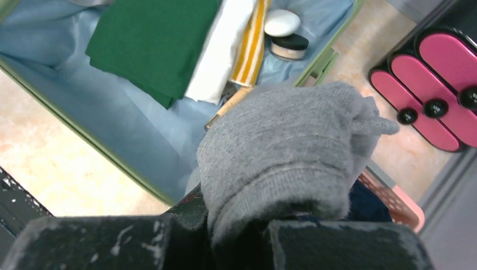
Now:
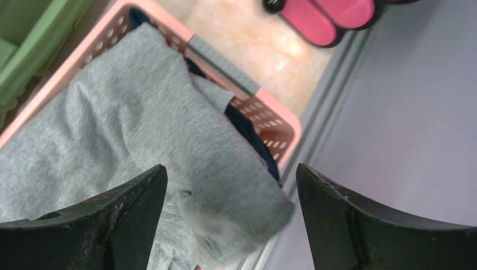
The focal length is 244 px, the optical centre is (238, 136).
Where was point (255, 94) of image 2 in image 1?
[390, 188]
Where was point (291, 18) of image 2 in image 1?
[419, 128]
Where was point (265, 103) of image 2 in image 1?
[396, 194]
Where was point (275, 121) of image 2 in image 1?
[402, 208]
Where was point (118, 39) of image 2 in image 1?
hidden
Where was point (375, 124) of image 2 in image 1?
out of view
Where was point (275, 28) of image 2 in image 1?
[403, 131]
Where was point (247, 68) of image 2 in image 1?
[377, 158]
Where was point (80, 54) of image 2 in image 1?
hidden
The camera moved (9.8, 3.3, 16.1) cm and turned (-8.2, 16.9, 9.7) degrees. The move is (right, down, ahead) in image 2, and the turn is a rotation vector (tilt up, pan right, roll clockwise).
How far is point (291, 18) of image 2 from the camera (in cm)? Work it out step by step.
In image 1: (419, 128)
Lens distortion: small
With the camera's turn undone = (419, 128) rotated by (8.2, -16.9, -9.7) degrees = (322, 75)
Disparity in y = 75 - 18 = 57 px
Pixels from centre = 75 - 136 = -61 px
Depth = (focal length * move down - pixels from centre * move ahead) / disparity = (244 * 3.3 - (-61) * 16.1) / 57 = (805.2 - (-982.1)) / 57 = 1787.3 / 57 = 31.4 cm
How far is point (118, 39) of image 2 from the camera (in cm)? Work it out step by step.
In image 1: hidden, so can't triangulate
Depth ≈ 23.2 cm
